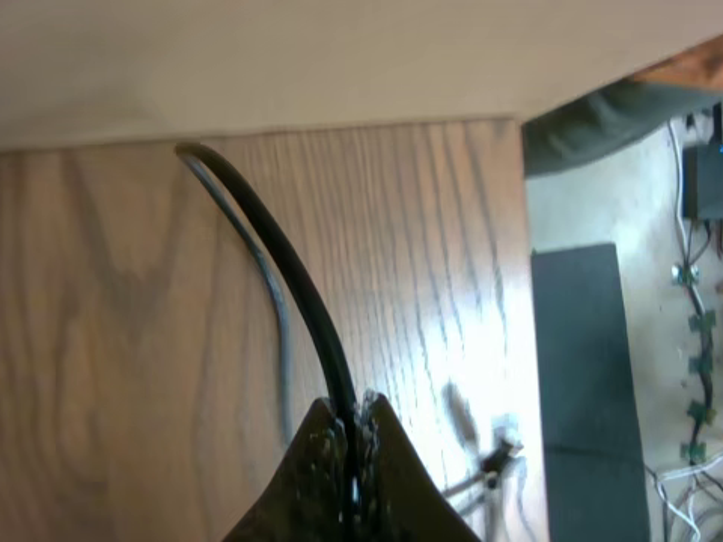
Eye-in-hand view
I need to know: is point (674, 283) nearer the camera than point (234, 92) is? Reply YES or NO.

NO

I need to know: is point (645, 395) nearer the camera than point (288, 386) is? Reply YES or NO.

NO

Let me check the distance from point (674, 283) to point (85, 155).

149.0cm

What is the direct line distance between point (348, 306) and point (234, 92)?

13.9cm

